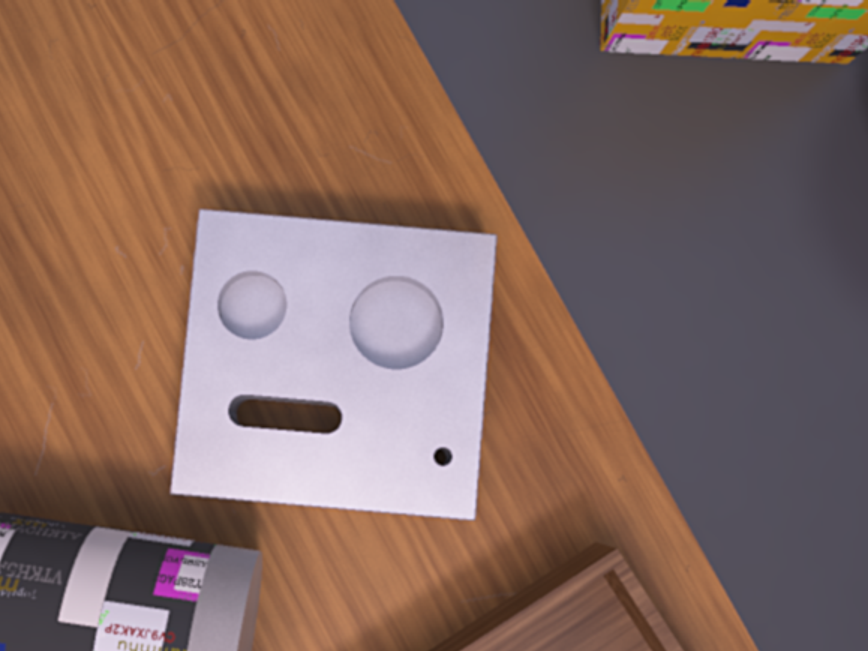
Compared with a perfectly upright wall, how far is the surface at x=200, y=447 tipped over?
approx. 90°
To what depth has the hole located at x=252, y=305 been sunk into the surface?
approx. 0.4 inches
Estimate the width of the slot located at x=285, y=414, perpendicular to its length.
approx. 0.5 inches
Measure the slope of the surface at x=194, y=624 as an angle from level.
approx. 20°
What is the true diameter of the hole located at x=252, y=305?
approx. 1.0 inches
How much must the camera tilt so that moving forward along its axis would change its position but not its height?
approx. 82°
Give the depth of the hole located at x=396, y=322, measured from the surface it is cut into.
approx. 0.5 inches
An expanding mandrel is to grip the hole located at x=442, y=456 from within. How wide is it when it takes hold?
approx. 0.3 inches
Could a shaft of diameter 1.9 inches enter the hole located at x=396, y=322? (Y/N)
N
